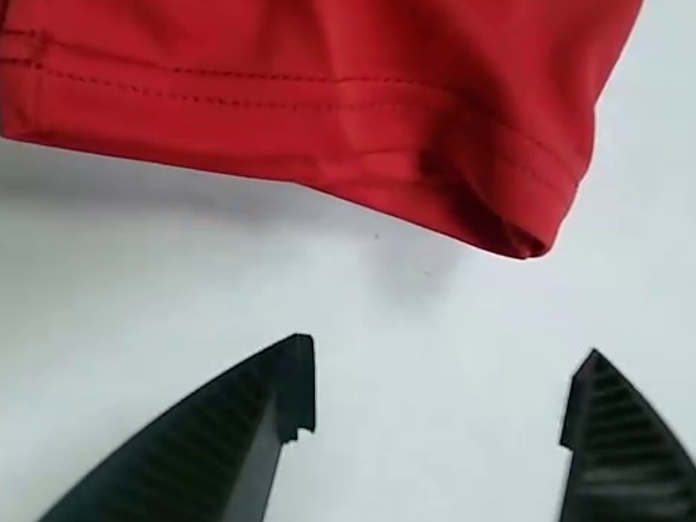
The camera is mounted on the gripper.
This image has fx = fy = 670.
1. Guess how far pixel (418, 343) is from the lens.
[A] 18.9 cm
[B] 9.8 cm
A
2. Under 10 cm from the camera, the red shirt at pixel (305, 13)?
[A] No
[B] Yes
A
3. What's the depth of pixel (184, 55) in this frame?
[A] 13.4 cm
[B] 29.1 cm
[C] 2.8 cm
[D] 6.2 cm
A
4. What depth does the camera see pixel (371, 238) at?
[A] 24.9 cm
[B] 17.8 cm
B
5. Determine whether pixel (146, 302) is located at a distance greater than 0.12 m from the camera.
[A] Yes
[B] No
A
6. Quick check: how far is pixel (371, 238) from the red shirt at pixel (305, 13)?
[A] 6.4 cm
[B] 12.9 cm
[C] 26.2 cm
A
